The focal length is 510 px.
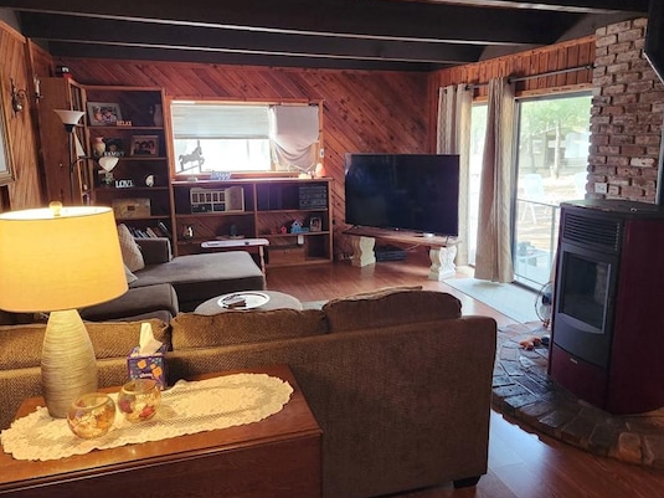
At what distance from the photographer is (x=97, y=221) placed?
1.54 m

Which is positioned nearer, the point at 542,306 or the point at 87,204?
the point at 542,306

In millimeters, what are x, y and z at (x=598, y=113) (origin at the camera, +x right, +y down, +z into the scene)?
(1969, -998, 3728)

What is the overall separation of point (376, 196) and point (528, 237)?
1.68 metres

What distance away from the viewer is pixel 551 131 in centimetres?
468

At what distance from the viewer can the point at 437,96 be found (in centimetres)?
631

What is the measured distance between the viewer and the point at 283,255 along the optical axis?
6.21m

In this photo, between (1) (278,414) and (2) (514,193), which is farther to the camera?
(2) (514,193)

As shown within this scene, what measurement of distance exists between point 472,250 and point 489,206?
3.39 ft

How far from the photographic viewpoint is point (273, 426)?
60.8 inches

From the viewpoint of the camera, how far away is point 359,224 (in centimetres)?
599

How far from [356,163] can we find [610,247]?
3513mm

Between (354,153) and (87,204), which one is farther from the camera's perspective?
(354,153)

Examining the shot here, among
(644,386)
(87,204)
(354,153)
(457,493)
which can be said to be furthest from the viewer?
(354,153)

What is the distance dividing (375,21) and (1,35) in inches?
102

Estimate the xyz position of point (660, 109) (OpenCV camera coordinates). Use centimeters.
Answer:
(213, -90, 326)

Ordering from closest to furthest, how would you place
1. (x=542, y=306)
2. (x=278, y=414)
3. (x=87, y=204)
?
(x=278, y=414) → (x=542, y=306) → (x=87, y=204)

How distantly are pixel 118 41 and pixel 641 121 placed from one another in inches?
158

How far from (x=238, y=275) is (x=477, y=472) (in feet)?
8.03

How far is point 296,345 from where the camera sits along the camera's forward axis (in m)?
1.94

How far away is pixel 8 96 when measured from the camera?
137 inches

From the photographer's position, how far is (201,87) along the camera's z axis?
5.74 m

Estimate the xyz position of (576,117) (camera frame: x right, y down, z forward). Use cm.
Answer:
(212, -114, 438)
